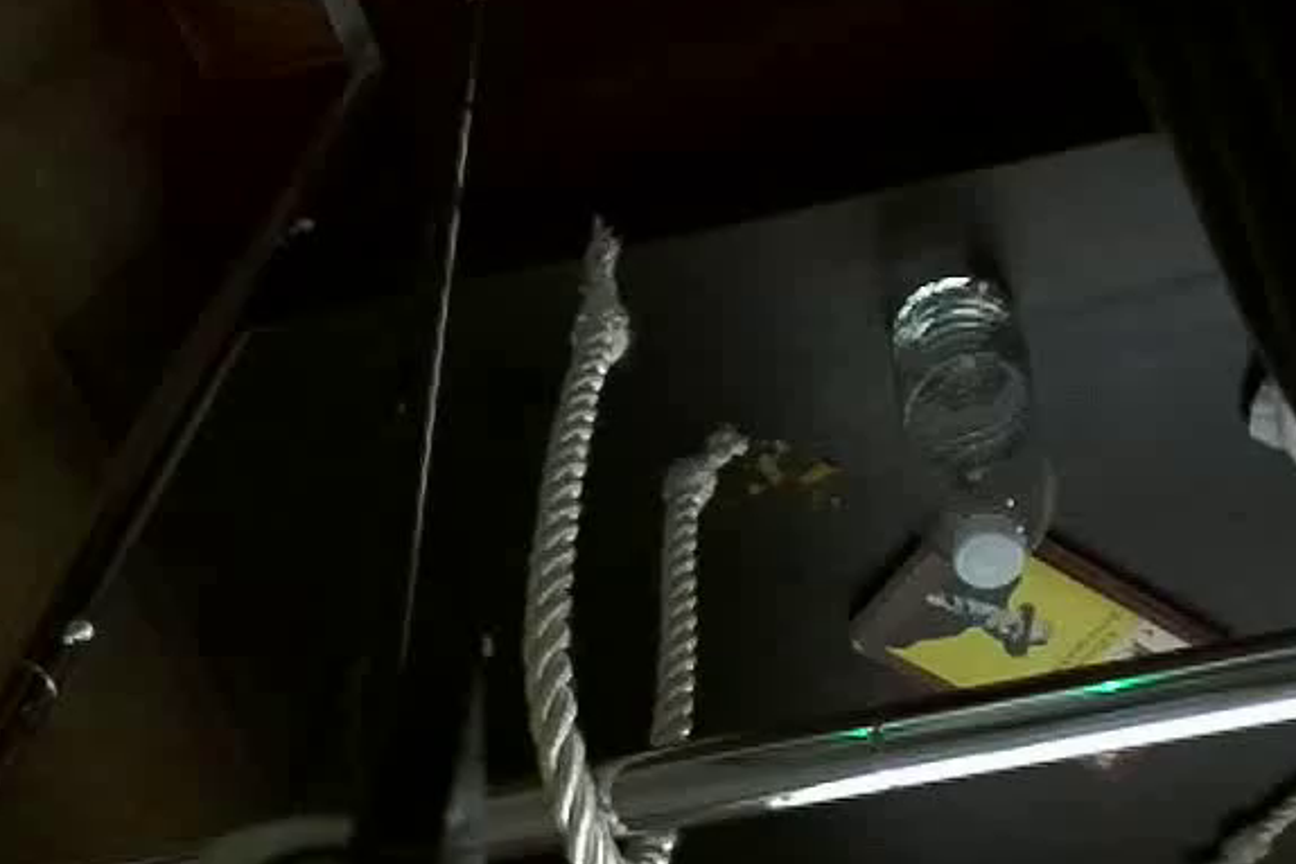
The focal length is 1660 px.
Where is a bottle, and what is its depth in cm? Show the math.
Pixel: (962, 346)
Endpoints: (915, 442), (1030, 418)
Span in the image = √((1030 - 915)² + (442 - 418)²) = 117 px
Actual span ≈ 5.0 cm
Depth = focal length · actual span / span in the image = 1660 · 5.0 / 117 = 70.9 cm
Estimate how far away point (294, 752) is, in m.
1.105
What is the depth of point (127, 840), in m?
1.021
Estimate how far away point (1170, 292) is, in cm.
78.5
